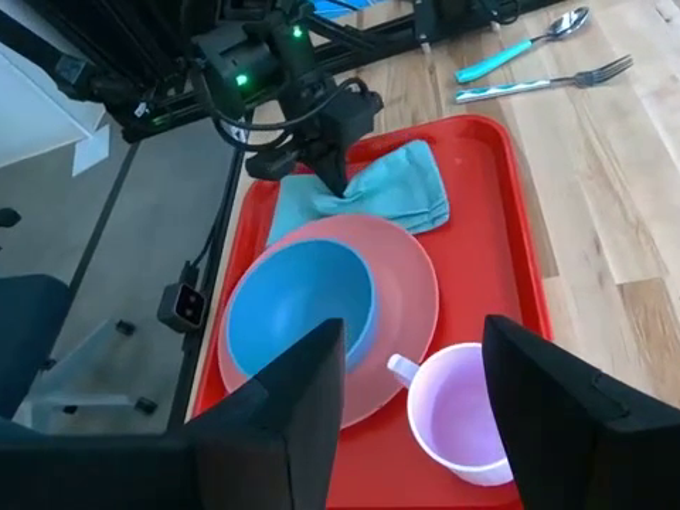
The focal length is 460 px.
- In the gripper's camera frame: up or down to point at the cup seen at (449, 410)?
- down
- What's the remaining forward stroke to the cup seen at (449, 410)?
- 19.7 cm
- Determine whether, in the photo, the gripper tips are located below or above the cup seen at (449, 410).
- above
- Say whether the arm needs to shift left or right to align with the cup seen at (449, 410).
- right
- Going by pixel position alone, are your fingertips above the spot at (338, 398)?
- yes
